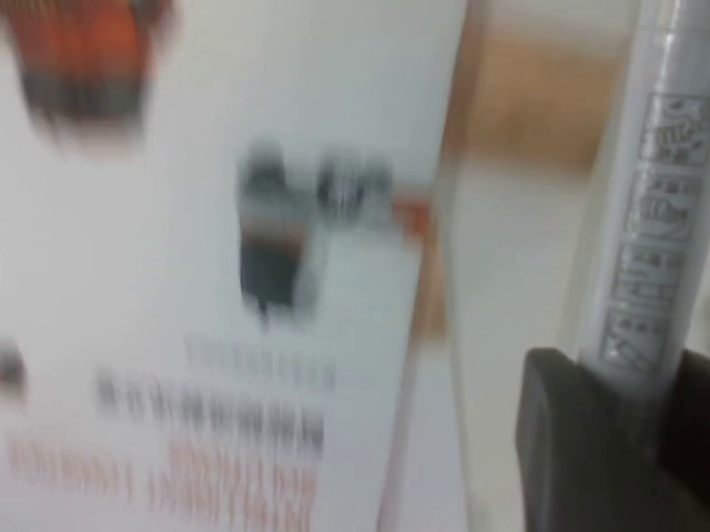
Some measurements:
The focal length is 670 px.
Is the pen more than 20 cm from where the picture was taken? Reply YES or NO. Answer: NO
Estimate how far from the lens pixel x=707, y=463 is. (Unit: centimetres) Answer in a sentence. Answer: Pixel x=707, y=463 sits 9.6 cm from the camera.
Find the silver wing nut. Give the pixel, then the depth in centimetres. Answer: The camera can't see the silver wing nut from here.
